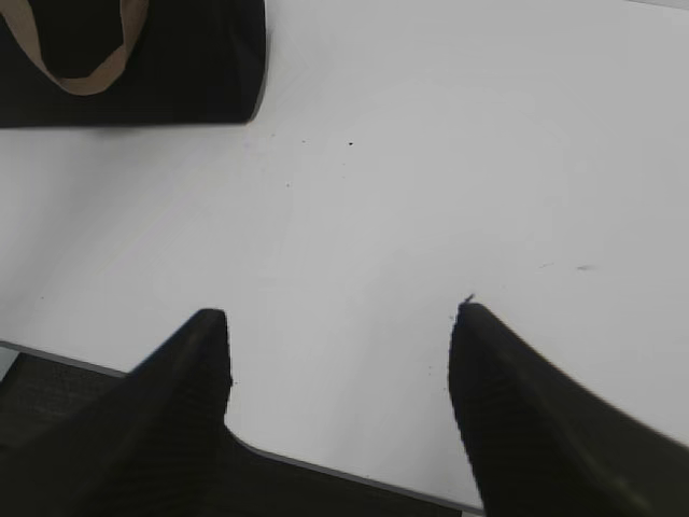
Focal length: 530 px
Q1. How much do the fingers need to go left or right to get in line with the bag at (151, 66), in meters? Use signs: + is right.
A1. -0.152

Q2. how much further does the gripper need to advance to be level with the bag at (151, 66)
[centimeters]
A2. 37.0

